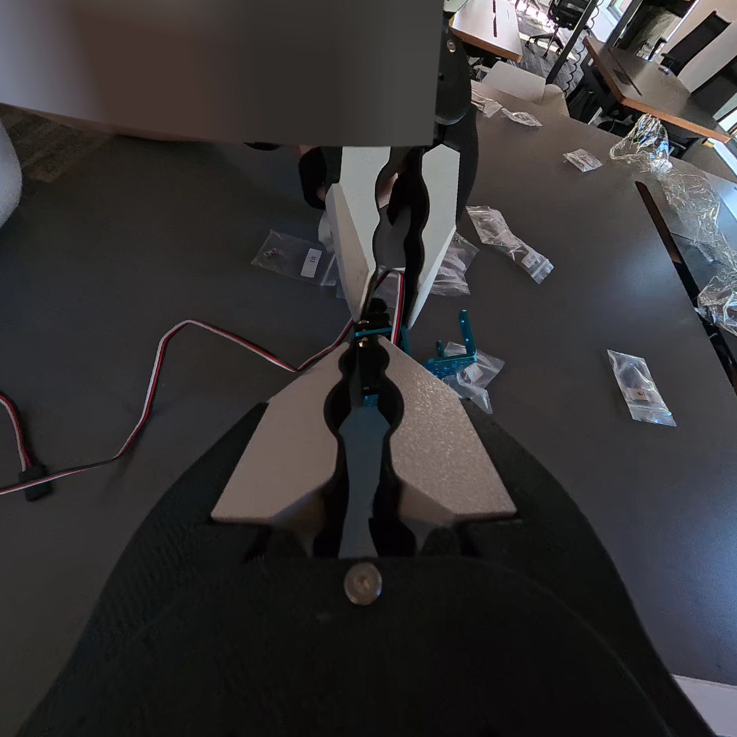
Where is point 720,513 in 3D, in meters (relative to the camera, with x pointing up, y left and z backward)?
(-0.099, -0.241, -0.212)

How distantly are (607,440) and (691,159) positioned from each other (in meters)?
3.279

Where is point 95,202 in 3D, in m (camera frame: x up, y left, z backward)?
(0.119, 0.196, -0.222)

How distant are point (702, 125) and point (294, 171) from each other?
9.596 feet

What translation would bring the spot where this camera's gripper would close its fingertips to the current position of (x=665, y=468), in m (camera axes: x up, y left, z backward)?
(-0.084, -0.213, -0.067)

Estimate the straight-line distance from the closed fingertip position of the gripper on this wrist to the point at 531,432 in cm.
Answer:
13.8

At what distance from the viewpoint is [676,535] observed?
19.6cm

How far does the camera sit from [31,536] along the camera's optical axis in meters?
0.130

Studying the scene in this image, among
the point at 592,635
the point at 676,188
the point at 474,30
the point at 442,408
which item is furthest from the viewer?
the point at 474,30

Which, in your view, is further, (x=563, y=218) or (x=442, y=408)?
(x=563, y=218)

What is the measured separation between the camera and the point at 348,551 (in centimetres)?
15.4

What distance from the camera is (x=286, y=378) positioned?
0.190 meters

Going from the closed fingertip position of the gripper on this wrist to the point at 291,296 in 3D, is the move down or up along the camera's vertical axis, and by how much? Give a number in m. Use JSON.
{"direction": "up", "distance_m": 0.038}

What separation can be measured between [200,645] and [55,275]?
0.794 ft

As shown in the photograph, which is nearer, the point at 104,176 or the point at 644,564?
the point at 644,564

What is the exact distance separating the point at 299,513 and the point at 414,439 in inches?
1.32

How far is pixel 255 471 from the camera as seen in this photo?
73mm

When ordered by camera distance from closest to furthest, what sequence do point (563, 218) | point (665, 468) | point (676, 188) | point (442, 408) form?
point (442, 408) < point (665, 468) < point (563, 218) < point (676, 188)

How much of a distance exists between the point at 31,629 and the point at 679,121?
3.076 metres

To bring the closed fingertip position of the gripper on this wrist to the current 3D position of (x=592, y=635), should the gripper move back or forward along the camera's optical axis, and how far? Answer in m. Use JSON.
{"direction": "back", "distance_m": 0.108}

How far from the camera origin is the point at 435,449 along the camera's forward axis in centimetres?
7.9

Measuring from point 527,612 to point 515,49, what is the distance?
8.877 feet

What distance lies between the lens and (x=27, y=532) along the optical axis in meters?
0.131

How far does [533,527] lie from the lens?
0.062 m

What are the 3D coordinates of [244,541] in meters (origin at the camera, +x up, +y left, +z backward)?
(-0.033, 0.024, -0.060)

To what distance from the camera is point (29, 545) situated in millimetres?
129
